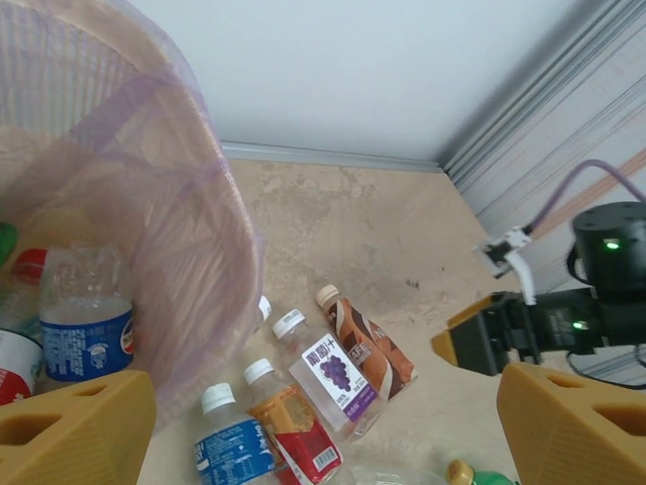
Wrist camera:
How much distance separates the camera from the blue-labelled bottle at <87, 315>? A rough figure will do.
26 cm
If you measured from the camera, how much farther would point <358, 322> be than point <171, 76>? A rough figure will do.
28 cm
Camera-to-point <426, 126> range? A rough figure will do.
94 cm
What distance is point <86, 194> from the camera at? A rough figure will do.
28 cm
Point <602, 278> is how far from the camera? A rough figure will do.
33 cm
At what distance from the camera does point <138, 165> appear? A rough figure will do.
25 cm
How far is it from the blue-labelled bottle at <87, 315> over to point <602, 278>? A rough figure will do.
40 cm
